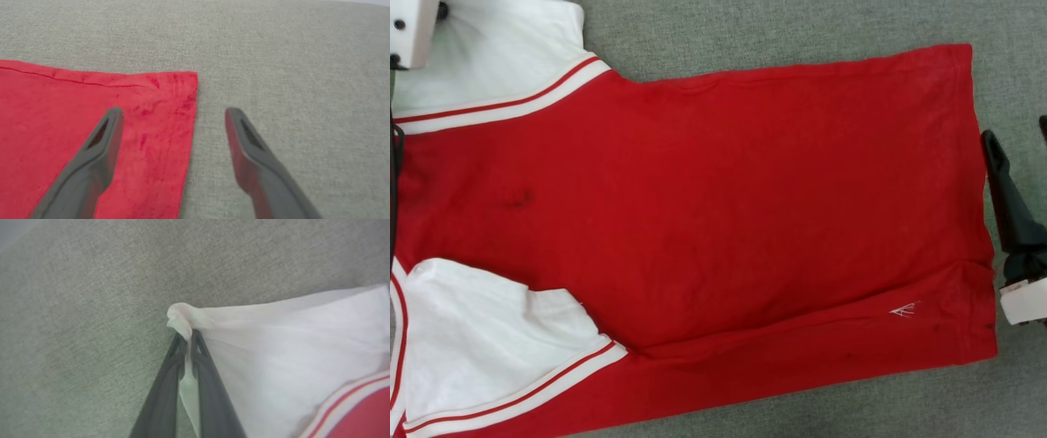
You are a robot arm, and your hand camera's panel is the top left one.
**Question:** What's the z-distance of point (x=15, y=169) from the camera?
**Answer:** 14.4 cm.

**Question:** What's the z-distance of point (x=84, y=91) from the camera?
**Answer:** 18.4 cm.

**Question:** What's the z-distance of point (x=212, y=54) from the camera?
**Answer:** 22.2 cm.

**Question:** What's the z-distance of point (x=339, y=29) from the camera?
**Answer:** 26.2 cm.

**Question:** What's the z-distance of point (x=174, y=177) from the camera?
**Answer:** 14.9 cm.

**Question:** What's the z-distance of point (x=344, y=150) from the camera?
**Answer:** 17.0 cm.

